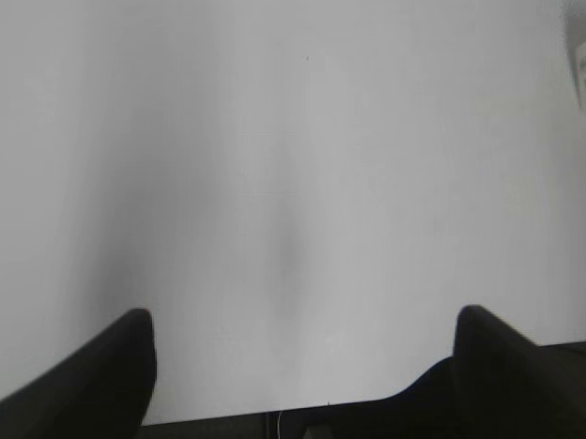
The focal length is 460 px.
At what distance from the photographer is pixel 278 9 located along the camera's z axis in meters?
0.388

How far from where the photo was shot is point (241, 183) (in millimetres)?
360

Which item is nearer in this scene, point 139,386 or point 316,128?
point 139,386

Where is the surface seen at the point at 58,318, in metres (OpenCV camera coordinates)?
(-0.169, 0.072, 0.340)

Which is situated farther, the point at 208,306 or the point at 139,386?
the point at 208,306

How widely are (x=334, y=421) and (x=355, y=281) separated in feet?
0.320

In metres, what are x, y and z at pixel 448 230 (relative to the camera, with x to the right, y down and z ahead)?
(0.118, 0.008, 0.350)

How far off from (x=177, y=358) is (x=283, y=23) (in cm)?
28.0

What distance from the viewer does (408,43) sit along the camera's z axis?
38.3 cm

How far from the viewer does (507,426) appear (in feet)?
0.292

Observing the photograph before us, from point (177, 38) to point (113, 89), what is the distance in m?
0.067

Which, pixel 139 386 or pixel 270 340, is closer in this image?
pixel 139 386

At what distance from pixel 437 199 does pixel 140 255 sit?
9.05 inches

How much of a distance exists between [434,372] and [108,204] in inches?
10.63

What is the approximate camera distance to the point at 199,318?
34.1 centimetres

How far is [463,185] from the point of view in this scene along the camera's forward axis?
35.7 cm

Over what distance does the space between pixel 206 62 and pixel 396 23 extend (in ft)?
0.535

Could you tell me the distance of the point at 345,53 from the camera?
1.250 ft

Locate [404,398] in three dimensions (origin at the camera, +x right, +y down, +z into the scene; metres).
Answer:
(0.078, 0.125, 0.327)

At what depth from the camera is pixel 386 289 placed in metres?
0.343

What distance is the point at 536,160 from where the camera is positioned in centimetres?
35.9
